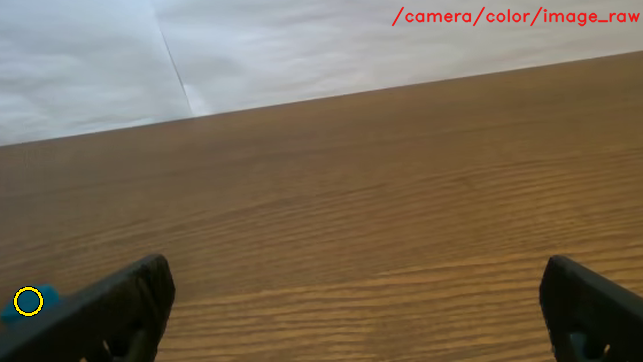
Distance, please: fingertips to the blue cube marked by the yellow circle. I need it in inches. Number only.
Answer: 13.4
